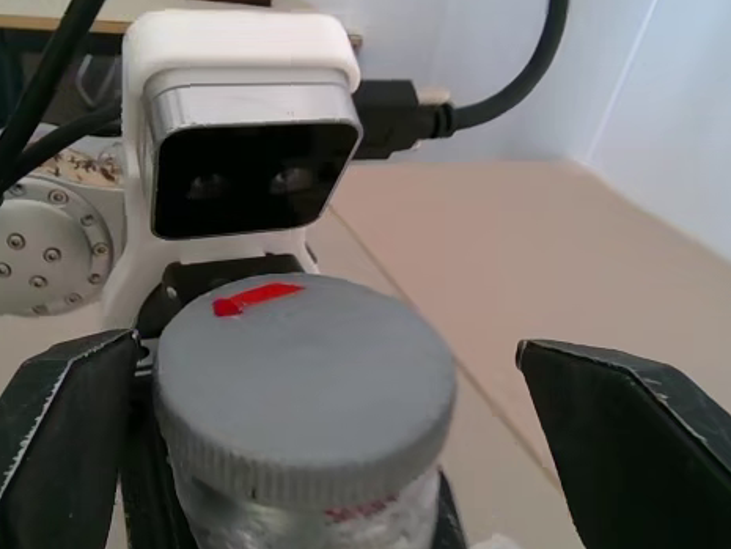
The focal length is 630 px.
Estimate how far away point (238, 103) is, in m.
0.11
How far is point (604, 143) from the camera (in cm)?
84.0
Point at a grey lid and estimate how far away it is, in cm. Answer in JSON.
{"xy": [310, 400], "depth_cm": 8.4}
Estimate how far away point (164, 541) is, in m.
0.10
